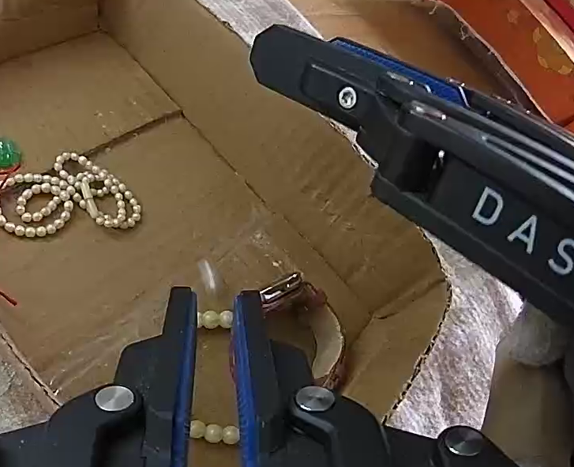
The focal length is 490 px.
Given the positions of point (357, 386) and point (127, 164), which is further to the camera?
point (127, 164)

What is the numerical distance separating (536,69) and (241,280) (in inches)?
57.06

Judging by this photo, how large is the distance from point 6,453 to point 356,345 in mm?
198

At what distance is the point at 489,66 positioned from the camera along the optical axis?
145.1 cm

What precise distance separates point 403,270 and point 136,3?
0.687 feet

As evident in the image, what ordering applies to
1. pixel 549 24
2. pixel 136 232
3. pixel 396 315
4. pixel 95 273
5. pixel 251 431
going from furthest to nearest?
pixel 549 24
pixel 396 315
pixel 136 232
pixel 95 273
pixel 251 431

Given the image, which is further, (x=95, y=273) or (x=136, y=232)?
(x=136, y=232)

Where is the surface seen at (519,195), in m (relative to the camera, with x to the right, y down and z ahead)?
(0.036, -0.005, 0.069)

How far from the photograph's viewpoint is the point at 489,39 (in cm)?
138.7

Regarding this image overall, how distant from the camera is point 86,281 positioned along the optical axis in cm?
19.5

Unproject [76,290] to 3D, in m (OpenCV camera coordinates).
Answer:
(-0.087, 0.025, 0.191)

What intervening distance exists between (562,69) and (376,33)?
0.609 metres

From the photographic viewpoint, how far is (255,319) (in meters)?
0.105

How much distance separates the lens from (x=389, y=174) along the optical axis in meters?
0.084

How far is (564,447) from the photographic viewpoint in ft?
0.358

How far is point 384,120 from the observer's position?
0.330 ft

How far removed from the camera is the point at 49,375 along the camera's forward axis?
0.548 ft

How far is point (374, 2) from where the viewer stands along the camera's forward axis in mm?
1363

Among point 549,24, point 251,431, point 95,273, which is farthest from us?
point 549,24

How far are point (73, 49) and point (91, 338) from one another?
0.562 feet

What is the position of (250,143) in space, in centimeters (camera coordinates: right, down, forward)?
(-1.9, -4.8, 25.8)

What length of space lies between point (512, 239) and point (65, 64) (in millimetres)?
253

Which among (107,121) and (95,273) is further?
(107,121)
